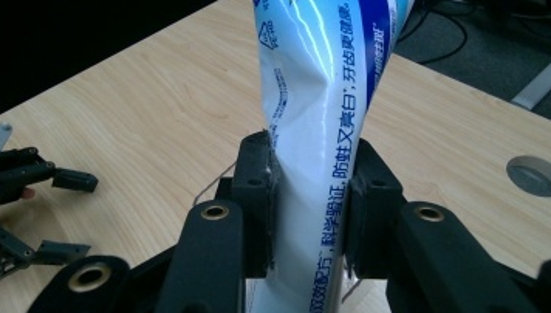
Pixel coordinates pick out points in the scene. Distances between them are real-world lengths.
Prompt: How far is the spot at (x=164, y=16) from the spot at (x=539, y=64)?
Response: roughly 145.0 cm

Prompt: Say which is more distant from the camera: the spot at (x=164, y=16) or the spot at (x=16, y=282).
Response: the spot at (x=164, y=16)

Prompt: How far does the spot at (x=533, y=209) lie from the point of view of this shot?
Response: roughly 30.6 cm

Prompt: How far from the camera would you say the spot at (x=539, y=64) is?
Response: roughly 135.0 cm

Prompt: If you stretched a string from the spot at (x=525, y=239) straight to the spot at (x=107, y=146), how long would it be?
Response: roughly 44.1 cm

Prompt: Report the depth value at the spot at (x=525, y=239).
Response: roughly 29.0 cm

